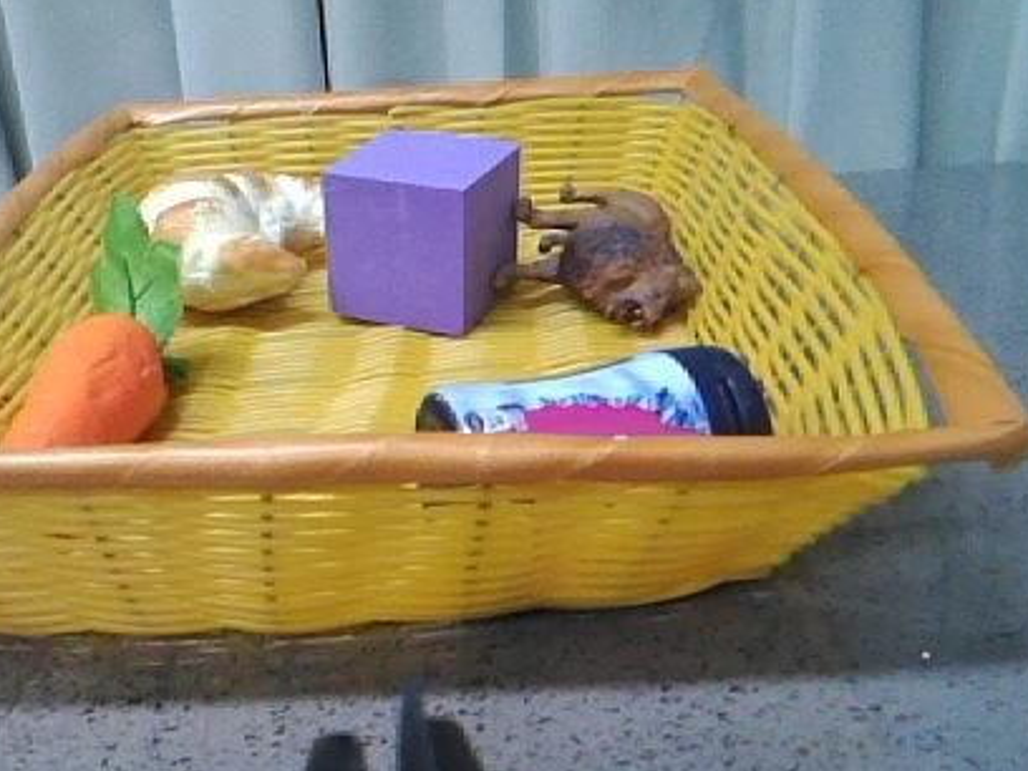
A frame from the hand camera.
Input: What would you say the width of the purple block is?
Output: 7.7 cm.
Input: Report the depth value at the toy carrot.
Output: 38.0 cm.
